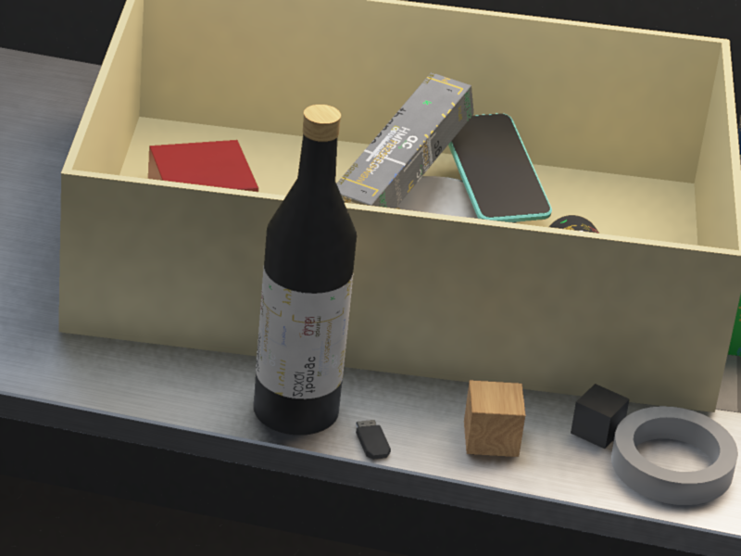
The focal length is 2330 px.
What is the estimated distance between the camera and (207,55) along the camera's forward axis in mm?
2399

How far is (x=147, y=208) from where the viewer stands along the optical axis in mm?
2041

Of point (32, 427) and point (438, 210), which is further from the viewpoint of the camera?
point (32, 427)

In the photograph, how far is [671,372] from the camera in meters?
2.090

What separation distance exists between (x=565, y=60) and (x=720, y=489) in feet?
1.809

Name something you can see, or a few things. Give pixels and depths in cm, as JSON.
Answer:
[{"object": "box", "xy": [408, 144], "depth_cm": 225.3}]

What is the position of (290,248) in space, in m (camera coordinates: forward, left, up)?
(1.927, 0.066, 0.024)

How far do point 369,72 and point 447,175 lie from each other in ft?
0.437

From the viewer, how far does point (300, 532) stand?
10.251 feet

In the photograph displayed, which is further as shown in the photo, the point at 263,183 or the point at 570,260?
the point at 263,183

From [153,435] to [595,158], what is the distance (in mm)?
634

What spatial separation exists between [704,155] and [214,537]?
40.47 inches

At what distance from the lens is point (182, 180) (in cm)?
226.6

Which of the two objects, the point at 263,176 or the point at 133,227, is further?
the point at 263,176

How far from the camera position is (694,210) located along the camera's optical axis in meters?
2.389

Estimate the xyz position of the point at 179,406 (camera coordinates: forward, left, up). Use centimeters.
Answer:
(204.8, 16.8, -11.3)

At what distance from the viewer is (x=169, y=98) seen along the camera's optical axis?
243.2cm

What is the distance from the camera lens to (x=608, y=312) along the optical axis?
2.060 metres
